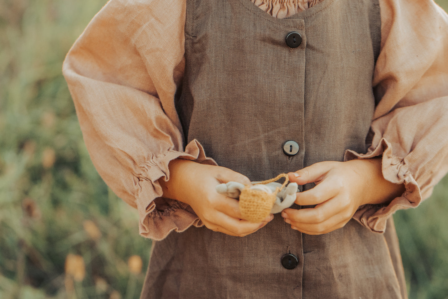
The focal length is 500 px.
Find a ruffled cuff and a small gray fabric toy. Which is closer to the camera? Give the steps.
Ruffled cuff: at (162, 207), depth ≈ 62.6 cm
Small gray fabric toy: at (268, 188), depth ≈ 49.3 cm
Depths: 49.3 < 62.6
Closer to the camera: small gray fabric toy
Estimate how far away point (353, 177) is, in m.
0.566
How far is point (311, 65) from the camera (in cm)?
59.7
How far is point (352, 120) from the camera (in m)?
0.620
